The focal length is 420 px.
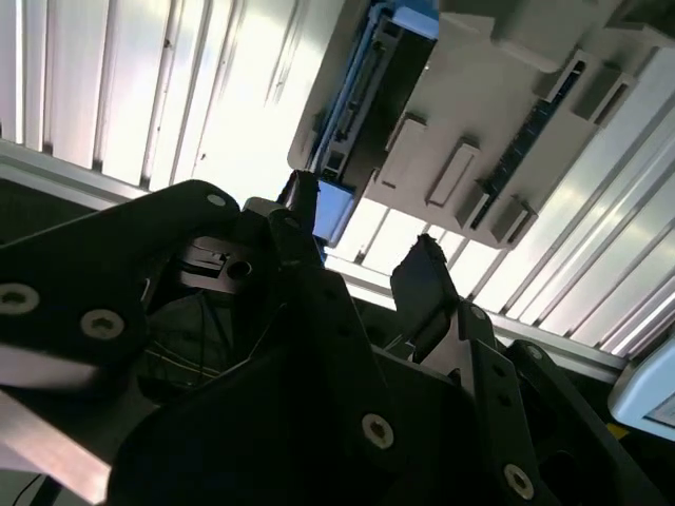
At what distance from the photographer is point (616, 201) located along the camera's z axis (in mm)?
355

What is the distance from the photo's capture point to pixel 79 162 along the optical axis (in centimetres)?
34.5

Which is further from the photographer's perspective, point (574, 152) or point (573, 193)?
point (573, 193)

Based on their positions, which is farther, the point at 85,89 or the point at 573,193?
the point at 573,193

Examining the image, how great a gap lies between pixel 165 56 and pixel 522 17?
0.816ft

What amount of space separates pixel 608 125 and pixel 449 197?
0.133 m

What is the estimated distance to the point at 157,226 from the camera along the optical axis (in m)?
0.086

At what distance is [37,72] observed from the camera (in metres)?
0.308

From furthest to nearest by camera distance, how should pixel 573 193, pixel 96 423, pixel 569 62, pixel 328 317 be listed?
pixel 573 193
pixel 569 62
pixel 328 317
pixel 96 423

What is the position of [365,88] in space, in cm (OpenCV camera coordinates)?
(1.2, -6.4, 16.5)

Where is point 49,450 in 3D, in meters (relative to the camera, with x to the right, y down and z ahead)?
(-0.040, 0.028, 0.057)

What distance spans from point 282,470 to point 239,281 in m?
0.055

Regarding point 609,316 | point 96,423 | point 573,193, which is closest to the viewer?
point 96,423

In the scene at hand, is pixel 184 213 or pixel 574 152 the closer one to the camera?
pixel 184 213

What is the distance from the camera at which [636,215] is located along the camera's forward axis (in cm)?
36.0

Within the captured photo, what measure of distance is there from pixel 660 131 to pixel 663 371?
0.794 feet

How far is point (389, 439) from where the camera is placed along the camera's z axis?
0.063 metres

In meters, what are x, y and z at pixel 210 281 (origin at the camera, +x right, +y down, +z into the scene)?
(-0.031, 0.008, 0.103)

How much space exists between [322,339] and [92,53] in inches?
12.86

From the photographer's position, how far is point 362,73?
0.164 m

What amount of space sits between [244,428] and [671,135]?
1.307ft

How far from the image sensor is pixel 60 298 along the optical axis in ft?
0.204

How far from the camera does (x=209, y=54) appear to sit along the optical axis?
0.986 feet
